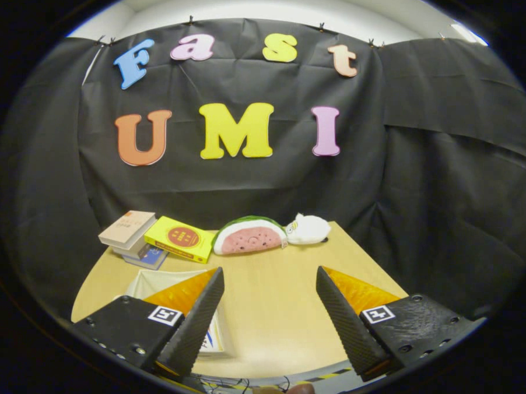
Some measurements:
(1) What would the small white plush at pixel (308, 229) measure tip to tip? I need it in inches. Answer in JSON.
Solution: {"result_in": 7.6}
(2) So which is further, the small white plush at pixel (308, 229) or the yellow book at pixel (179, 239)? Answer in JSON.
Solution: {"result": "small white plush"}
(3) What's the 3D distance the small white plush at pixel (308, 229) to the table at pixel (269, 324)? I need it in inches. Answer in JSON.
Solution: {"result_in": 18.0}
(4) Give me the depth of the watermelon-slice plush at pixel (250, 236). I need it in inches. Answer in JSON.
Solution: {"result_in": 26.9}
